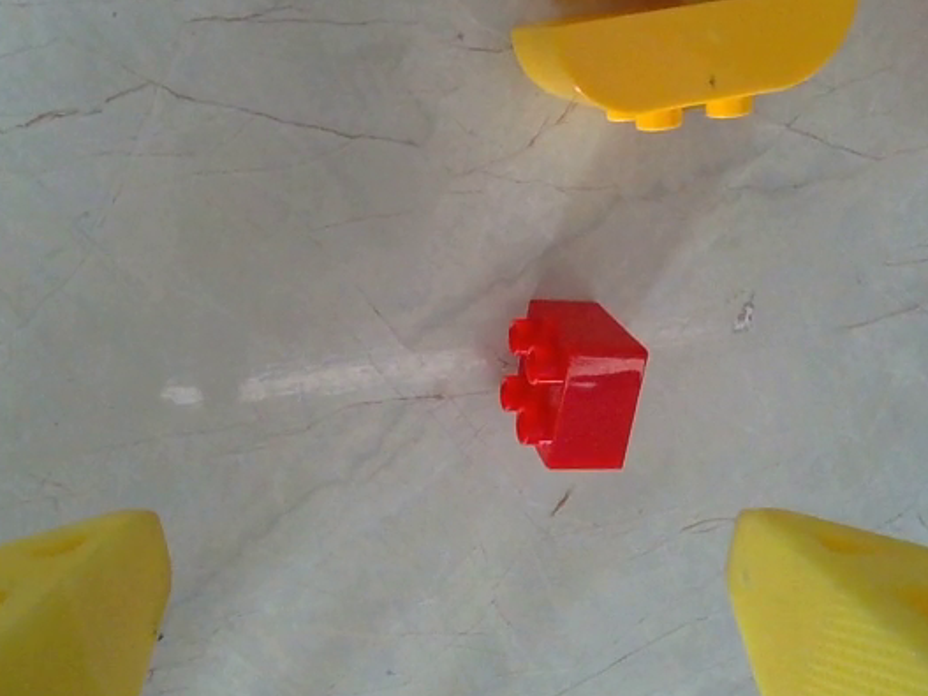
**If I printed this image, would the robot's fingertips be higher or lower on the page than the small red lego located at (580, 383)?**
In the image, the robot's fingertips appear lower than the small red lego located at (580, 383).

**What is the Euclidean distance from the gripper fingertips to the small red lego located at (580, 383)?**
Measured at the fingertips, my distance to the small red lego located at (580, 383) is 7.0 cm.

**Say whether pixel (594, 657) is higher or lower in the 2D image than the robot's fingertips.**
In the 2D image, pixel (594, 657) appears lower than the robot's fingertips.

